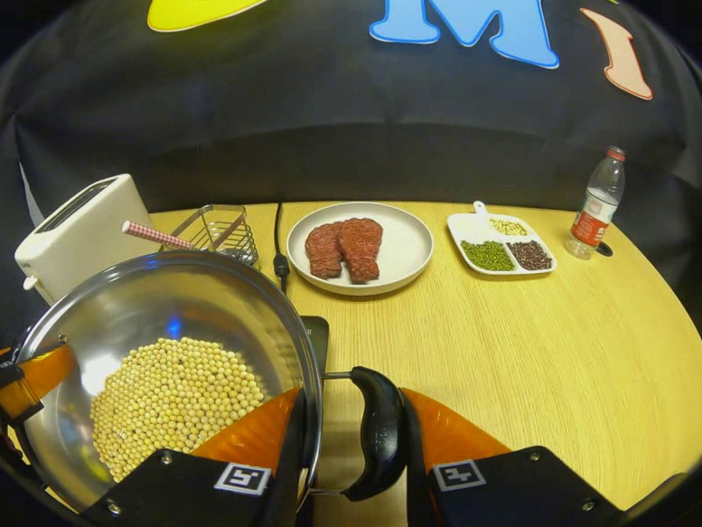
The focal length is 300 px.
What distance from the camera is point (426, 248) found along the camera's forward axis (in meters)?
0.403

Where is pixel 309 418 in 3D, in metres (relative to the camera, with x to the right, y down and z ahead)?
(-0.018, 0.076, 0.108)

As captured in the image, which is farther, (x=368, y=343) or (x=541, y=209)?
(x=541, y=209)

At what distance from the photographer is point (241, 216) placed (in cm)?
33.3

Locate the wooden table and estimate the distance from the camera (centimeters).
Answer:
(533, 348), 27.6 centimeters

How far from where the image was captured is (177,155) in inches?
18.41

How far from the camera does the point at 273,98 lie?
402 mm

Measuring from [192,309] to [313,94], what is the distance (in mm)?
410

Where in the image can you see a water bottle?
(596, 203)

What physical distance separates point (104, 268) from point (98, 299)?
0.136 m

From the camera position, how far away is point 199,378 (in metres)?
0.189

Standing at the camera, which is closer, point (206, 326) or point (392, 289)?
point (206, 326)

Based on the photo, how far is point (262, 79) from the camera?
0.377 metres

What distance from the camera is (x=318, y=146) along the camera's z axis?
470mm

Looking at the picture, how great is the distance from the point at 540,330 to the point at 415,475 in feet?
1.034

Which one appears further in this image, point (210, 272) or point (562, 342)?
point (562, 342)

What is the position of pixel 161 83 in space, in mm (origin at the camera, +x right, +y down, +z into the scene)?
(-349, -386, 351)

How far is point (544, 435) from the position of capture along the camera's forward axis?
0.619 ft

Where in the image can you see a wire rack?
(221, 230)

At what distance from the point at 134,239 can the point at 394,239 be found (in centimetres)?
40.6
